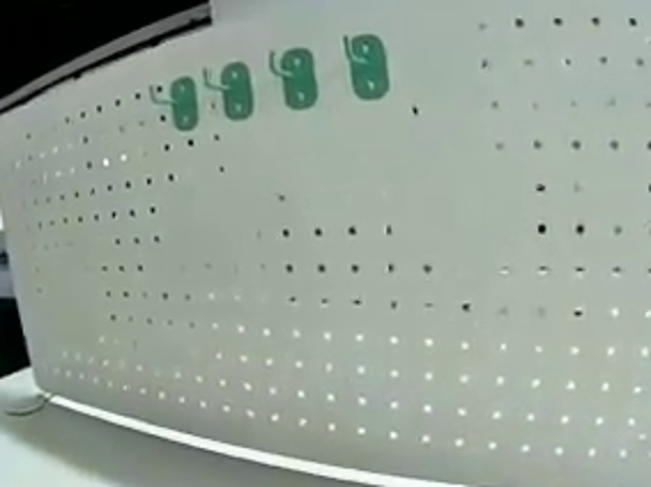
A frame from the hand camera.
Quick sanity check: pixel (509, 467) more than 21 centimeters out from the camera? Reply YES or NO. YES
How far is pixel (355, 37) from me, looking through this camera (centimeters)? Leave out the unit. 31.3
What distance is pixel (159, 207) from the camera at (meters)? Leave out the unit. 0.403
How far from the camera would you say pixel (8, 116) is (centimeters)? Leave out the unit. 47.5
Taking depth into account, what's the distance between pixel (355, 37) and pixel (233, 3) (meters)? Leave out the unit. 2.973
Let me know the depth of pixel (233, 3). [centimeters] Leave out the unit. 285.8
